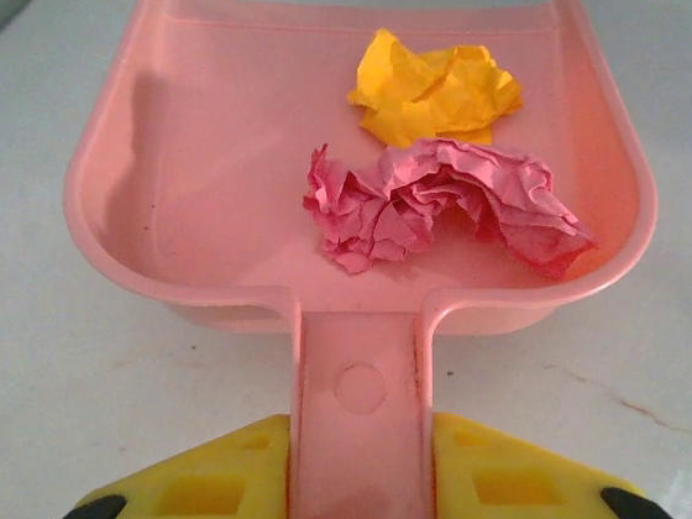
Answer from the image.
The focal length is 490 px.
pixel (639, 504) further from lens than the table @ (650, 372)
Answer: Nope.
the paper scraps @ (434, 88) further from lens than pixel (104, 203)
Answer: Yep.
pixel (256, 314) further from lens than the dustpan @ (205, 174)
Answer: Nope.
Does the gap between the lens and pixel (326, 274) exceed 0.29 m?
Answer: Nope.
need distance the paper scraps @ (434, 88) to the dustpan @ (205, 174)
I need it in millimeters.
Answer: About 75 mm.
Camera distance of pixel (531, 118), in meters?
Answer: About 0.152 m.
